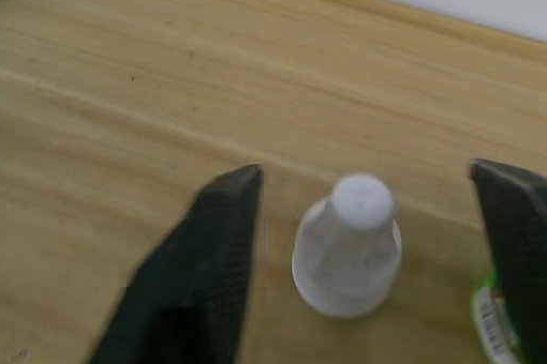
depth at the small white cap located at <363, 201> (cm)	9.0
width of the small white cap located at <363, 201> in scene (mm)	12
